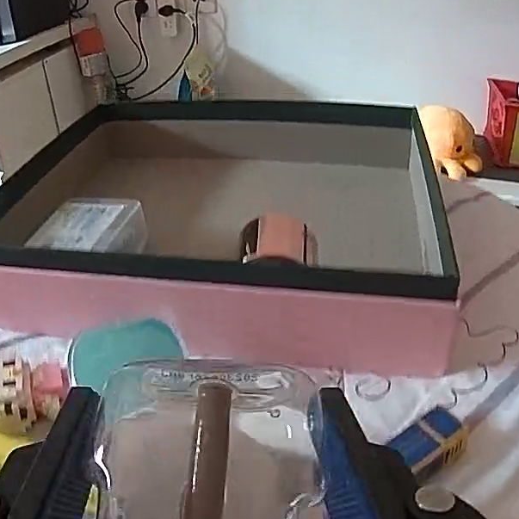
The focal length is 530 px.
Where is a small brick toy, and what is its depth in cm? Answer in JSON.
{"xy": [4, 379], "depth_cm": 22.7}
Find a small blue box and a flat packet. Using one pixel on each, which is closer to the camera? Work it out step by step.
Small blue box: pixel (427, 443), depth ≈ 18.9 cm
Flat packet: pixel (90, 224), depth ≈ 31.5 cm
Depths: 18.9 < 31.5
Closer to the camera: small blue box
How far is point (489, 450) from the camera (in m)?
0.191
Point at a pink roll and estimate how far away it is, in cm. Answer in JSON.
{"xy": [281, 237], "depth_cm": 26.8}
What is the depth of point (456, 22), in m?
1.093
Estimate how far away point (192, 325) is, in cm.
25.3
